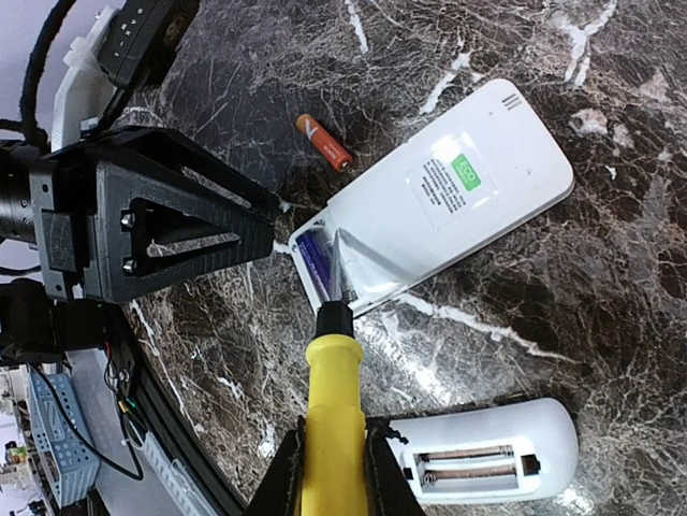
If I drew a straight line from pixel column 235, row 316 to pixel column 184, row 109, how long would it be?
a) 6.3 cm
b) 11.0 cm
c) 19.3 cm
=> c
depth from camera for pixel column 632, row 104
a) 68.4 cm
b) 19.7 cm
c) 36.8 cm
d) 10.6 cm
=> d
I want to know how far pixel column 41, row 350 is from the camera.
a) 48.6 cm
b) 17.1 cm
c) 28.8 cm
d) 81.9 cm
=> c
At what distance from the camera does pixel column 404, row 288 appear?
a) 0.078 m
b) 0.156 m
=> b
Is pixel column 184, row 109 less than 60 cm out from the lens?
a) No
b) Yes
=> b
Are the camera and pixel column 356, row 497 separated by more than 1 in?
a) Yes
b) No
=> a
